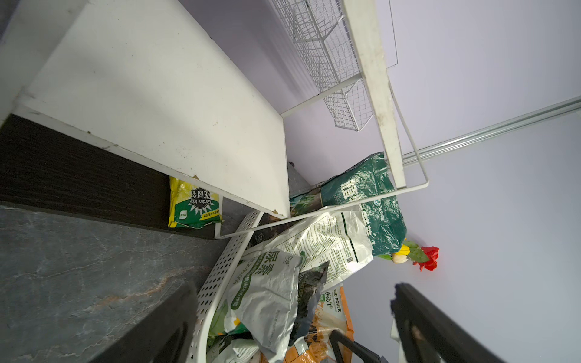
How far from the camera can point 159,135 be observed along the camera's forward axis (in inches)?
6.78

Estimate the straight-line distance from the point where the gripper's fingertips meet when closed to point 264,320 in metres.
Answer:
0.170

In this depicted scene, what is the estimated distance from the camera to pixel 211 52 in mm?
267

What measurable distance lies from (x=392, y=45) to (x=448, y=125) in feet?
1.257

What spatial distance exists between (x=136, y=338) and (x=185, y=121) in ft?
0.588

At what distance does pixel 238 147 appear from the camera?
263mm

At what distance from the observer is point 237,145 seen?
0.855 ft

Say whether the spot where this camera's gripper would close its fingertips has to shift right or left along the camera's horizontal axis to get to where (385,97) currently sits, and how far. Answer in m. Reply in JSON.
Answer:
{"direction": "right", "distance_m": 0.056}

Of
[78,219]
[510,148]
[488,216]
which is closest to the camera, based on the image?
[78,219]

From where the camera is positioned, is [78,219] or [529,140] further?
[529,140]

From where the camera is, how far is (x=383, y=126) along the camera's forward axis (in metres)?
0.150

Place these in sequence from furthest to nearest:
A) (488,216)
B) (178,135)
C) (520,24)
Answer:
(488,216), (520,24), (178,135)

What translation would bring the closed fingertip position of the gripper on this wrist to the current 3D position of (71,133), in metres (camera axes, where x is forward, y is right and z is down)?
(0.031, -0.138, -0.077)

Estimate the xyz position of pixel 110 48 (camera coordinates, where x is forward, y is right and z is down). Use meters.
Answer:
(0.158, -0.141, -0.095)

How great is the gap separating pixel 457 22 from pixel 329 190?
1.581 feet

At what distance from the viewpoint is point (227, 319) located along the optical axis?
252 millimetres

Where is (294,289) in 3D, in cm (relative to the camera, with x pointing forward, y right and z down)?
(24.7, 0.3, 12.5)

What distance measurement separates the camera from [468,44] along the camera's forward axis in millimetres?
513

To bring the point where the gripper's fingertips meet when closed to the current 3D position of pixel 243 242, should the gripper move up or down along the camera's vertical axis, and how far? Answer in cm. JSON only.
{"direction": "down", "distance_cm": 5.1}

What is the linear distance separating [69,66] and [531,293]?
3.051ft

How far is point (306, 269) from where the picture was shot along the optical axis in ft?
1.360

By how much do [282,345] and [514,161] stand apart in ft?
2.936

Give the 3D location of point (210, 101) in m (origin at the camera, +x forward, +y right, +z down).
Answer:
(0.239, -0.097, -0.086)

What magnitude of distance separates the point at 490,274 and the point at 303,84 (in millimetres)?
730

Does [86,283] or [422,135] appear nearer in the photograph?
[86,283]

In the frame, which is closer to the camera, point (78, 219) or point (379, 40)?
point (379, 40)

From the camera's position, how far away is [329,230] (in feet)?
1.361
